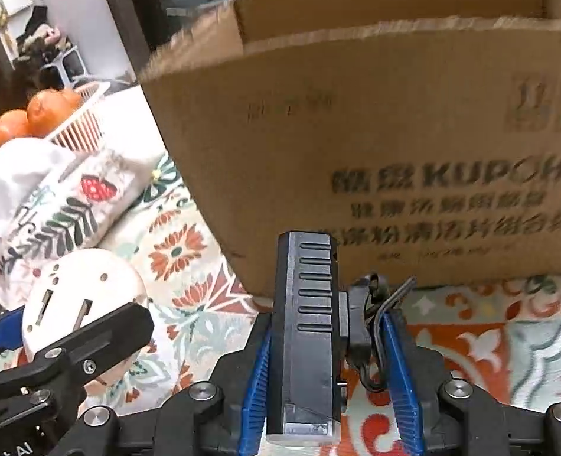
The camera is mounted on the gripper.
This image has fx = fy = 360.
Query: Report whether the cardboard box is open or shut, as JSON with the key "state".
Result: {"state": "open"}
Query: Which is farther from the spot the photo was taken from, point (338, 132) or point (33, 81)?
Result: point (33, 81)
Query: Which of the black gadget located at (304, 334) or point (364, 261) is the shorter distance from the camera?
Result: black gadget located at (304, 334)
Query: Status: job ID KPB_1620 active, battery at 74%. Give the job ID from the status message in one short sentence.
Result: The job ID is KPB_1620.
Query: Does point (157, 29) appear deeper in the image than point (35, 169)? Yes or no?
Result: yes
Query: Depth to the box located at (410, 152), please. (in meters)
Result: 0.13
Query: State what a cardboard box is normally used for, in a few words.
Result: Packing, storing or shipping goods.
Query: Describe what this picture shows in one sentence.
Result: A black gripper holds a ribbed black object with a dark cable in front of a cardboard box on a floral-patterned cloth, with a round pale object at the left and orange fruit in the background.
